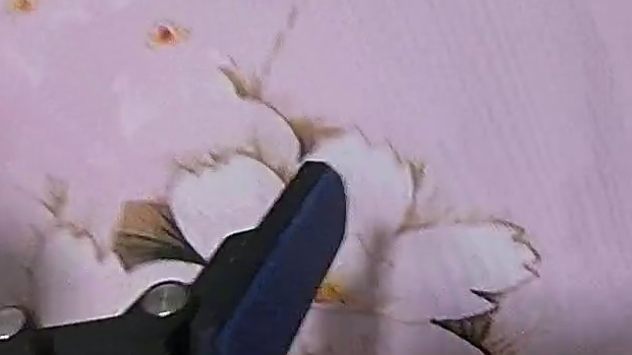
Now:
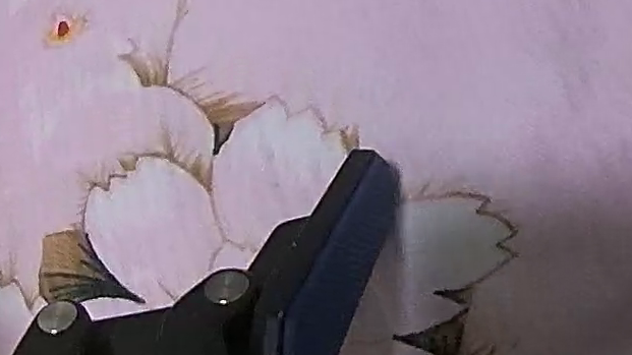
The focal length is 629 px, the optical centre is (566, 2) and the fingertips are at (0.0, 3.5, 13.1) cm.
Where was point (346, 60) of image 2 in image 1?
[418, 107]
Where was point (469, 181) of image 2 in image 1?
[511, 214]
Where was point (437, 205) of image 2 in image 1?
[481, 228]
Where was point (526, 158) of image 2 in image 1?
[557, 203]
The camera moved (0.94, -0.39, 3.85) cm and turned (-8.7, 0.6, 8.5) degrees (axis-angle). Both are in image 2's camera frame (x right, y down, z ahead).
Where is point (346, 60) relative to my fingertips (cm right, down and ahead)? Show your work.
Match in image 1: (418, 107)
Lens distortion: too large to triangulate
Depth ≈ 13.3 cm
Right of the camera ≈ -4.9 cm
Down from the camera ≈ 1.3 cm
Offset = (right, down, depth) - fingertips = (-4.9, 1.3, 13.3) - (0.0, 3.5, 13.1) = (-4.9, -2.2, 0.2) cm
If I closed now, would that point be between the fingertips? no
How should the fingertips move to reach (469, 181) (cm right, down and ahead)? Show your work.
Match in image 1: (511, 214)
Lens distortion: small
With the camera's turn undone = (511, 214) rotated by (8.7, -0.6, -8.5) degrees = (530, 118)
Shift in y = 118 - 181 = -63 px
Pixels from centre = 118 - 2 = 116 px
Depth = (focal length · move down - pixels from centre · move ahead) / shift = (629 · (-0.39) - 116 · 3.85) / (-63) = (-245.31 - 446.6) / (-63) = -691.91 / (-63) = 11.0 cm
Right of the camera ≈ -1.7 cm
Down from the camera ≈ 3.3 cm
Offset = (right, down, depth) - fingertips = (-1.7, 3.3, 11.0) - (0.0, 3.5, 13.1) = (-1.7, -0.2, -2.1) cm
If I closed now, would that point be between the fingertips? yes
